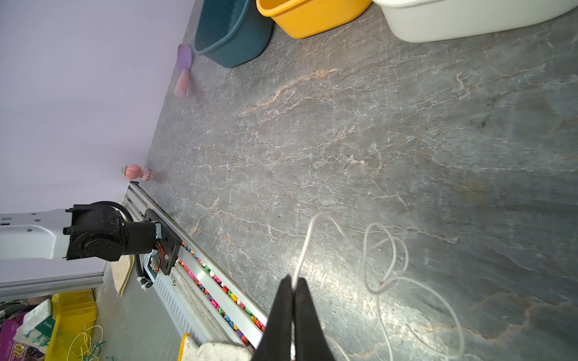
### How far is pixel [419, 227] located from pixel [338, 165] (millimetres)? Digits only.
95

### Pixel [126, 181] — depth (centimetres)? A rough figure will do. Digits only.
66

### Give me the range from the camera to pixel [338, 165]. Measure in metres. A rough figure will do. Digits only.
0.23

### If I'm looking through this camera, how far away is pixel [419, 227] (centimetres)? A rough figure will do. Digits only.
17

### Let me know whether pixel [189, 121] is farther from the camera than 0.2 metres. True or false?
true

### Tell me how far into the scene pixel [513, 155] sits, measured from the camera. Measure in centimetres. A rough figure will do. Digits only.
15

